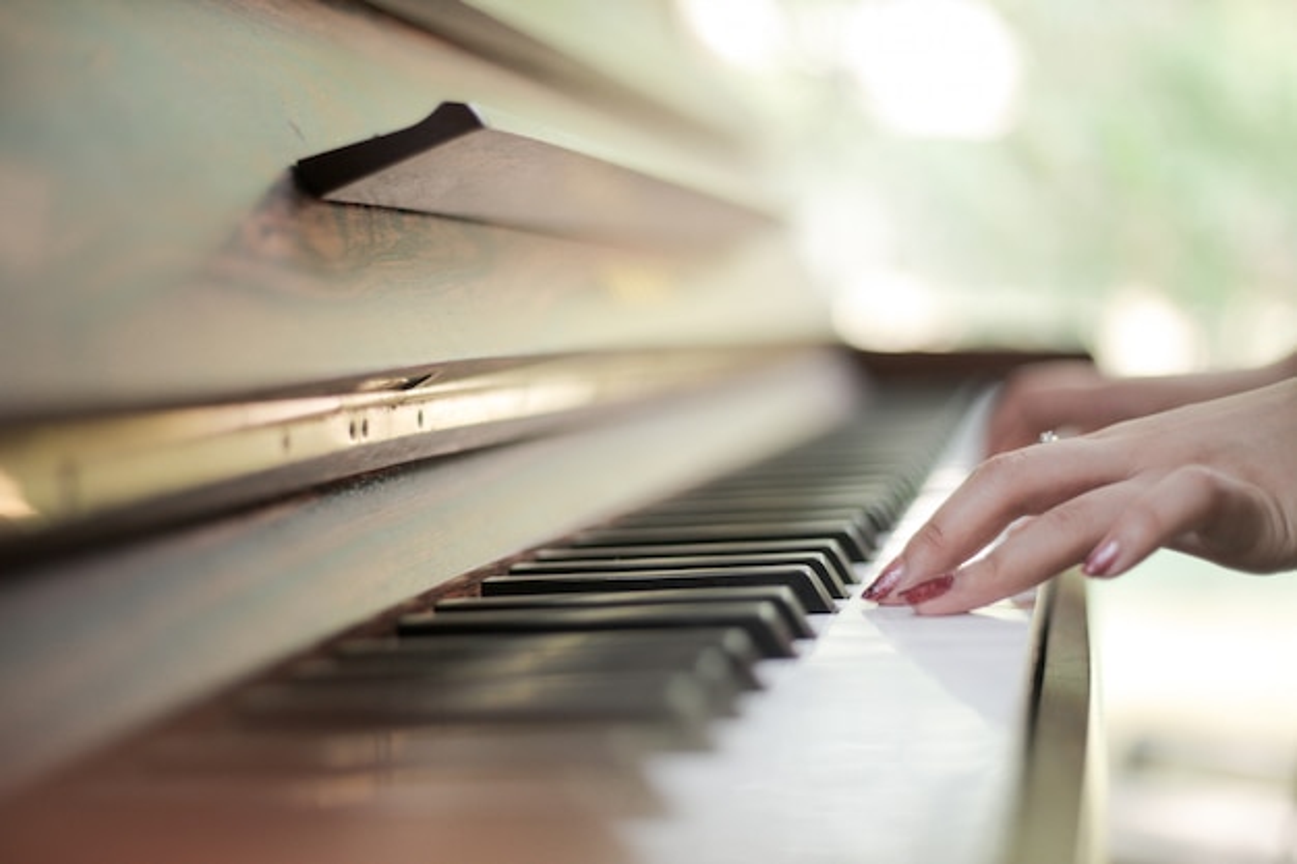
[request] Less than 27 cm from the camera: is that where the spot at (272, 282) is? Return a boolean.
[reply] false
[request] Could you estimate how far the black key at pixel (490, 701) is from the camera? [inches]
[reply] 18.8 in or so.
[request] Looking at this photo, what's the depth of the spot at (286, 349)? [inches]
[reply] It's about 21.6 in away.
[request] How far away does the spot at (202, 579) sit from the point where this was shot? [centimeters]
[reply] The spot at (202, 579) sits about 50.2 cm away.
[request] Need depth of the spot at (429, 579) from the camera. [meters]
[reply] Depth: 0.586 m.
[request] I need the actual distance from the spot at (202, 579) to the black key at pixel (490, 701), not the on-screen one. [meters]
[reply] Around 0.068 m, point to point.
